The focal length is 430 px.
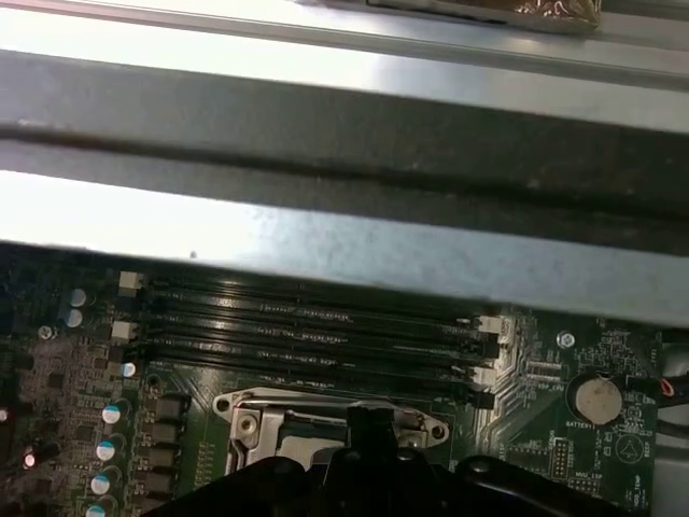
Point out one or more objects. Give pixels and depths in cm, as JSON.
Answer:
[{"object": "case wall", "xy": [345, 161], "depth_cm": 4.1}]

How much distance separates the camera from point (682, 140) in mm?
41

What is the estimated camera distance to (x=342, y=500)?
92 millimetres

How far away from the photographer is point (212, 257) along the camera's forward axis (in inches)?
1.62

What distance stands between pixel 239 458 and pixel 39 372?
0.097 m

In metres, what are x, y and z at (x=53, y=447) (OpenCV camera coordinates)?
(-0.125, 0.080, 0.182)

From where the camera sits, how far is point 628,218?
0.042m

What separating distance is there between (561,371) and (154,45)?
25.5 cm

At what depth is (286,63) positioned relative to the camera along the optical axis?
0.221 metres

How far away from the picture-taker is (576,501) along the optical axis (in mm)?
83

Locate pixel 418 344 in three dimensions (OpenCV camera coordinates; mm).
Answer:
(33, 35, 186)

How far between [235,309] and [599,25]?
229mm

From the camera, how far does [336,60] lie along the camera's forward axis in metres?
0.221

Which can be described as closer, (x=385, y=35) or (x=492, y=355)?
(x=492, y=355)

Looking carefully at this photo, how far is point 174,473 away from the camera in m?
0.182

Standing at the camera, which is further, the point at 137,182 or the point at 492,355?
the point at 492,355

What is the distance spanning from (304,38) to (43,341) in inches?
7.60

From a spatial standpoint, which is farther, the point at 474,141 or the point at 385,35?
the point at 385,35
